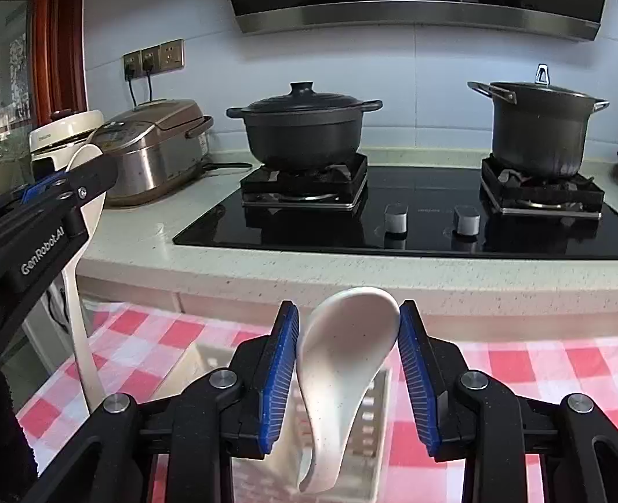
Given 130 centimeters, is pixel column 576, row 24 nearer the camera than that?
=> Yes
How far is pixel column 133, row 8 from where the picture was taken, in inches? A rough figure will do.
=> 35 inches
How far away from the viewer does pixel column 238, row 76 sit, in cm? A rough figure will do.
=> 92 centimeters
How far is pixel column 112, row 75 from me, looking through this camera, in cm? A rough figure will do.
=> 101 centimeters
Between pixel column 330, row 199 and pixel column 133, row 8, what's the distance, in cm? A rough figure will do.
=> 99 centimeters
